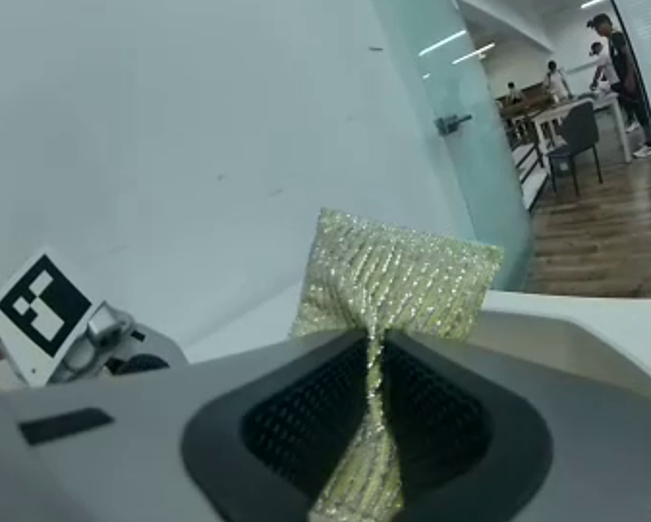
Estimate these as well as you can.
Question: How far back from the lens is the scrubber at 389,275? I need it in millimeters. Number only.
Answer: 120

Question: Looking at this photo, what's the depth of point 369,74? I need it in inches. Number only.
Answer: 37.9

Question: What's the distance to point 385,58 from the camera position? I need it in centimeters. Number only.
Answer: 101.1

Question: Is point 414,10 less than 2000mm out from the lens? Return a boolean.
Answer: True

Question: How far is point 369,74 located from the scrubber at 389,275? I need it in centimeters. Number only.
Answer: 111.7

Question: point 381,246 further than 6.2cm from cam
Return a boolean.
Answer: True

